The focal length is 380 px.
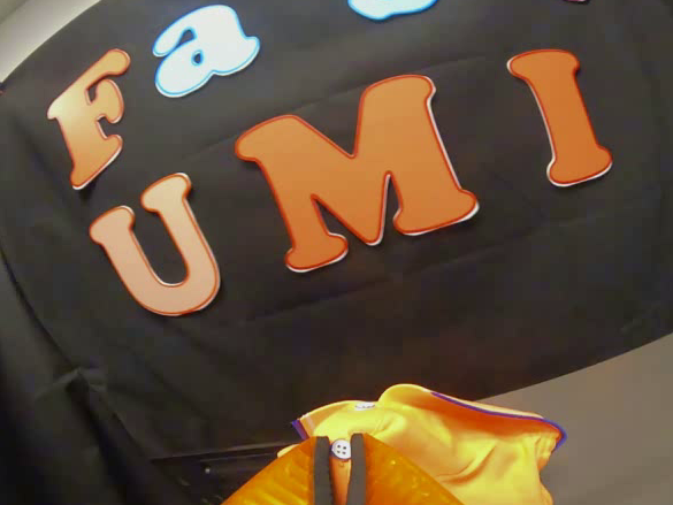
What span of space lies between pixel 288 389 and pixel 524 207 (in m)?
0.684

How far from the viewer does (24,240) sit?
0.791 m

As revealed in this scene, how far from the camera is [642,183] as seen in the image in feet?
1.890

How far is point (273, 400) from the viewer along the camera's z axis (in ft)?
2.781

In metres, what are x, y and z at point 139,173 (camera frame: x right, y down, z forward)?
(-0.425, -0.207, 0.728)

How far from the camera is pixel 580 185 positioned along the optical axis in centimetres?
60.7

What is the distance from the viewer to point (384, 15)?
590mm

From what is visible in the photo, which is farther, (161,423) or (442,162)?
(161,423)

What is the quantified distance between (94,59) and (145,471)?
1320 millimetres

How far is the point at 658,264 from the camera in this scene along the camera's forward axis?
60.8 centimetres

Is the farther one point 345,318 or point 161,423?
point 161,423

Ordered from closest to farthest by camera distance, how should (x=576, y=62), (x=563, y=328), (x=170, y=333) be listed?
1. (x=576, y=62)
2. (x=563, y=328)
3. (x=170, y=333)

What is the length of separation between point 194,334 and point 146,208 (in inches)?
13.71

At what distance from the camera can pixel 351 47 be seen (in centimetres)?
61.3

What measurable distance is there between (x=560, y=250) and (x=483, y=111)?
33.7 centimetres

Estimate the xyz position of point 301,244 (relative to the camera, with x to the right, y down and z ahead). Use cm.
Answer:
(-6.5, -1.8, 70.9)

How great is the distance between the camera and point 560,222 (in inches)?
24.90

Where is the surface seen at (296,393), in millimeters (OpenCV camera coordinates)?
(-96, 381, 828)

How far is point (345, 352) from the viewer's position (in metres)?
0.771

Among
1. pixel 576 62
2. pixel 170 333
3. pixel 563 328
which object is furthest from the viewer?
pixel 170 333

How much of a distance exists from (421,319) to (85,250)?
0.827 metres

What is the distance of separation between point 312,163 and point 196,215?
0.862 feet

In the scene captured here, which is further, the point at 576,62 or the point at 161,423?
the point at 161,423
